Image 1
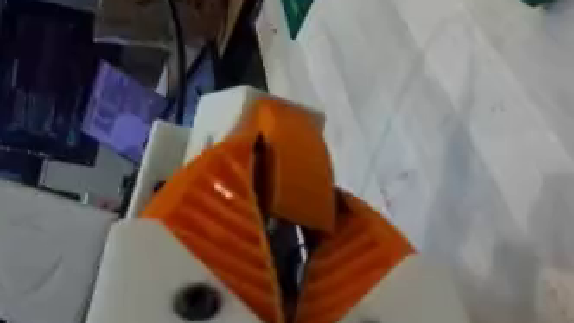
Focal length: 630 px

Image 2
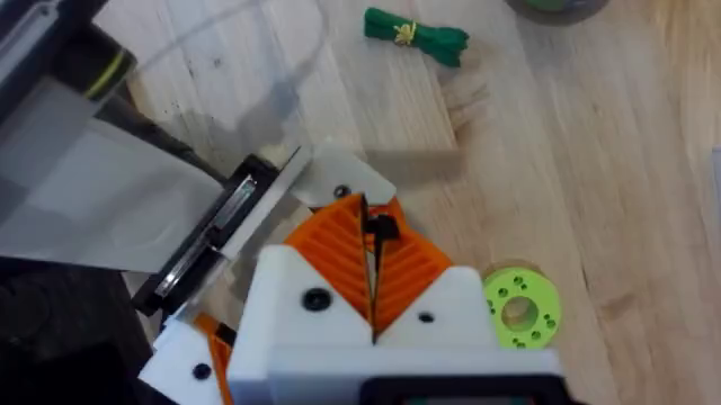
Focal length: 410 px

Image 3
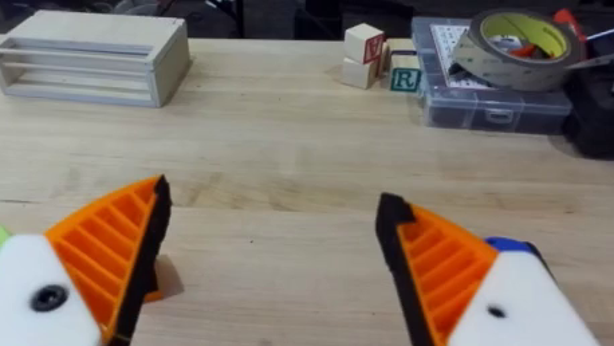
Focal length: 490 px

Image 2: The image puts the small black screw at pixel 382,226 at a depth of 18.0 cm.
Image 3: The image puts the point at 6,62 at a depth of 49.9 cm.
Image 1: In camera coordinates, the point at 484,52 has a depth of 37.8 cm.
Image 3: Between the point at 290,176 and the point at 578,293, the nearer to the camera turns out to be the point at 578,293.
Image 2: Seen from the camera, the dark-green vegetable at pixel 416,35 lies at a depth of 38.4 cm.
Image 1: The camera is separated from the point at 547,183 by 31.2 cm.
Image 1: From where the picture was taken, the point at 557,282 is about 29.4 cm away.
